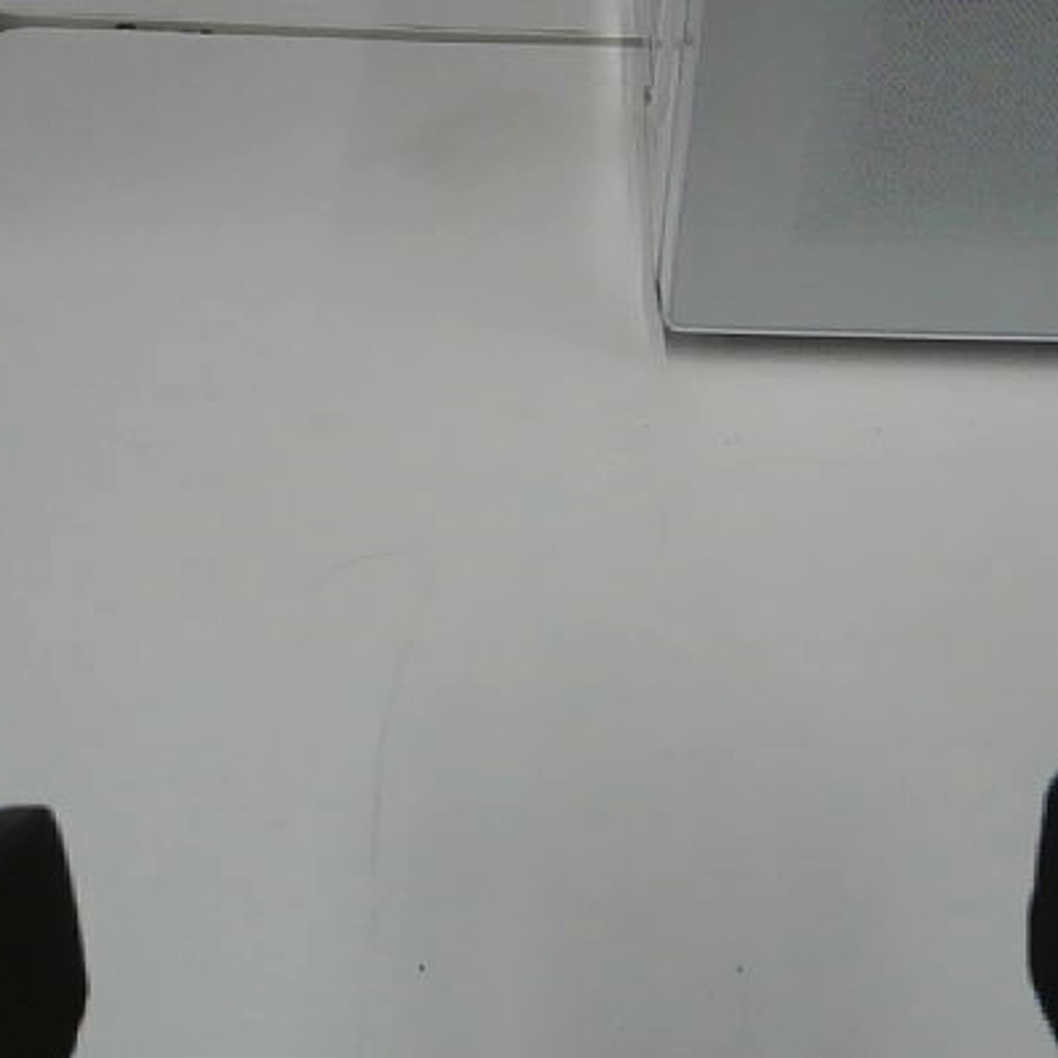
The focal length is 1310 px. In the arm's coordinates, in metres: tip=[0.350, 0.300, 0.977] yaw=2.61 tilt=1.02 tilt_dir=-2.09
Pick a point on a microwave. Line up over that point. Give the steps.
Microwave: at (1045, 161)
Going straight down, the gripper lands: below the image
Offset right in the image ≈ 0.175 m
Offset up in the image ≈ 0.362 m
Image right, in the arm's axes = (cos(yaw), sin(yaw)) = (cos(2.61), sin(2.61)) = (-0.862, 0.507)
Image up, in the arm's axes = (-sin(yaw), cos(yaw)) = (-0.507, -0.862)
Move = offset right * image right + offset up * image up = 0.175 * (-0.862, 0.507) + 0.362 * (-0.507, -0.862) = (-0.334, -0.223) m
Goal = tip + move = (0.350, 0.300) + (-0.334, -0.223) = (0.016, 0.077) m
Length of the move = sqrt((-0.334)^2 + (-0.223)^2) = 0.402 m
Lined up before the move (within 0.02 m)? 0.402 >= 0.02, so no
